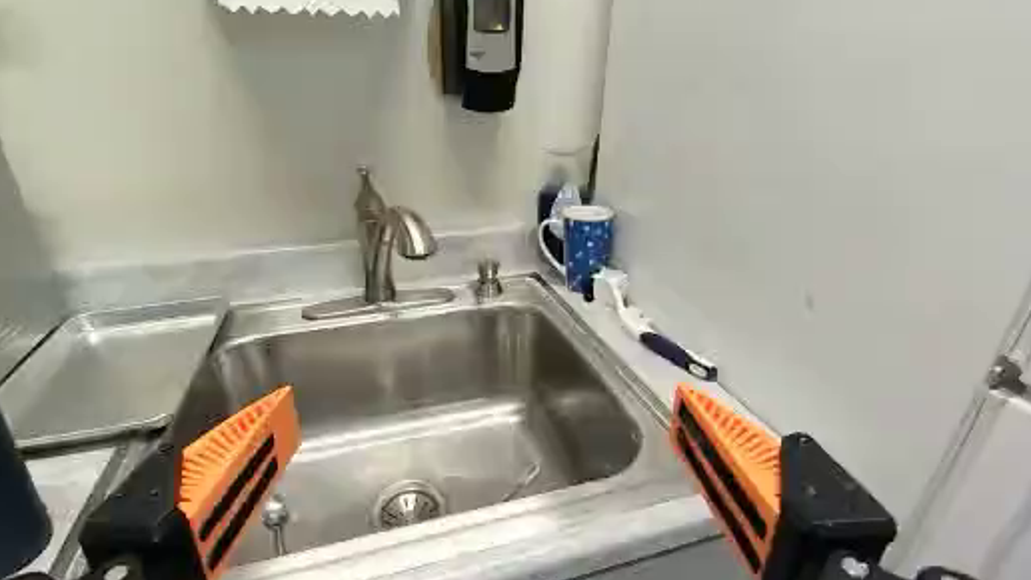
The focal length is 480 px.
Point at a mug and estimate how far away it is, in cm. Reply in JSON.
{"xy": [588, 221], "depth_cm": 80.6}
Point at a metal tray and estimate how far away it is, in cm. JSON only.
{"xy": [112, 371], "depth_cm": 66.1}
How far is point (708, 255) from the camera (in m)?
0.624
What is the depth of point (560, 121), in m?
0.884
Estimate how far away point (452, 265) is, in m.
0.924
